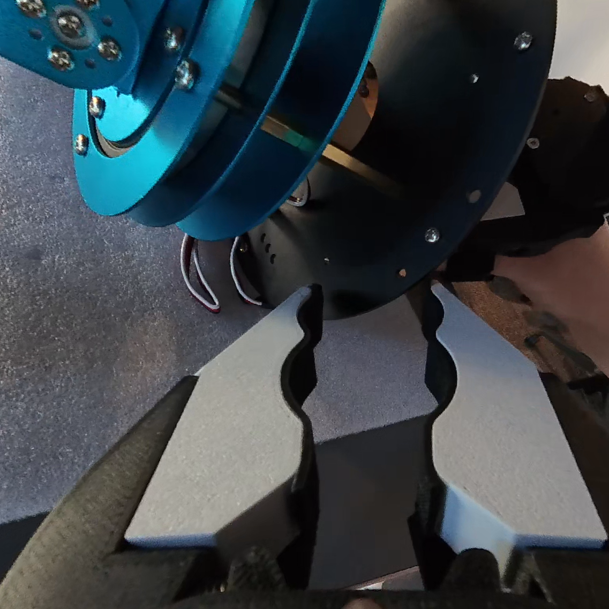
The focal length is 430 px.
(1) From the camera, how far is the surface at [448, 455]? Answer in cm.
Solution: About 7.1 centimetres
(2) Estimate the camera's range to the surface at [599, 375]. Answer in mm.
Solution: About 1575 millimetres
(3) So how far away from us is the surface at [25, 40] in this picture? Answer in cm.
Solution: About 10.2 centimetres
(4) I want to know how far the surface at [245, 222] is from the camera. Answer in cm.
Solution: About 12.7 centimetres
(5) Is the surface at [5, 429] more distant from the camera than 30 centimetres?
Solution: No
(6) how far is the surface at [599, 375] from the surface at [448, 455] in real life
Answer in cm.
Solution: About 193.4 centimetres
